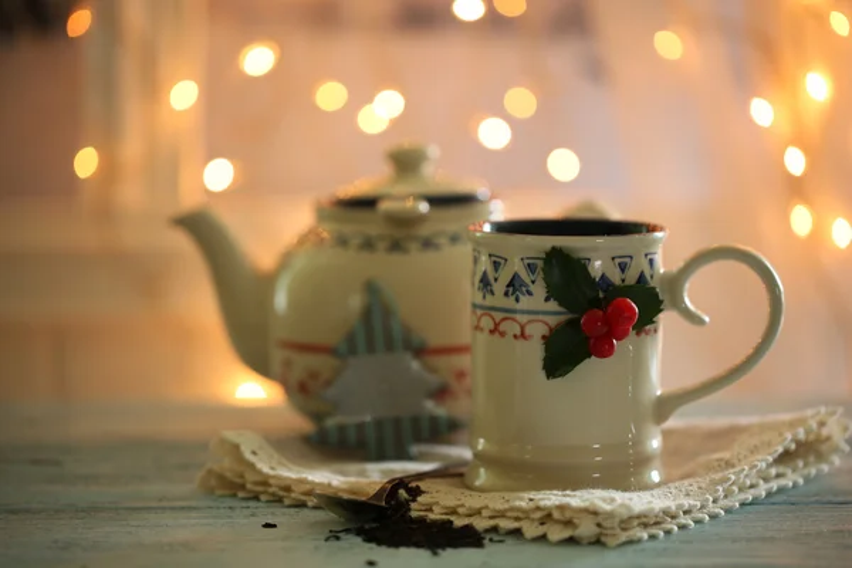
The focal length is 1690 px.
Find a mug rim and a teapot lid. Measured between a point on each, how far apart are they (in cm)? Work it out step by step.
Mug rim: at (570, 229), depth: about 77.4 cm
Teapot lid: at (412, 182), depth: about 85.6 cm
Difference in the image plane: about 7.7 cm
Depth difference = 85.6 - 77.4 = 8.2 cm
Distance = sqrt(difference in the image plane^2 + depth difference^2) = sqrt(7.7^2 + 8.2^2) = 11.2 cm
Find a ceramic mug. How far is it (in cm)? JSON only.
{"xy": [598, 389], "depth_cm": 71.6}
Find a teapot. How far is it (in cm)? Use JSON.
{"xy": [350, 274], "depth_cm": 82.0}
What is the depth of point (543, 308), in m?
0.71
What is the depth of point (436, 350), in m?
0.81
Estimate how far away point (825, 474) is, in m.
0.78
